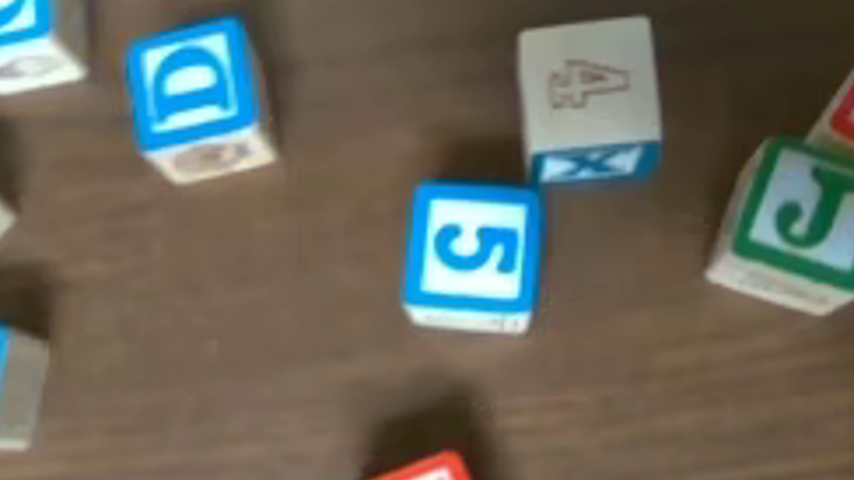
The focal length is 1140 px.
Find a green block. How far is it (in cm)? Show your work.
Pixel: (820, 194)
Edge pixels: (799, 274), (834, 153)
Size in the image = sqrt((834 - 799)^2 + (274 - 153)^2) = 126 px
Actual size ≈ 2.8 cm
Distance = focal length * actual size / size in the image = 1140 * 2.8 / 126 = 25.3 cm
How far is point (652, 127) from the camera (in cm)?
26.1
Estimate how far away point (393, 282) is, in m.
0.299
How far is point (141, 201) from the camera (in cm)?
31.6
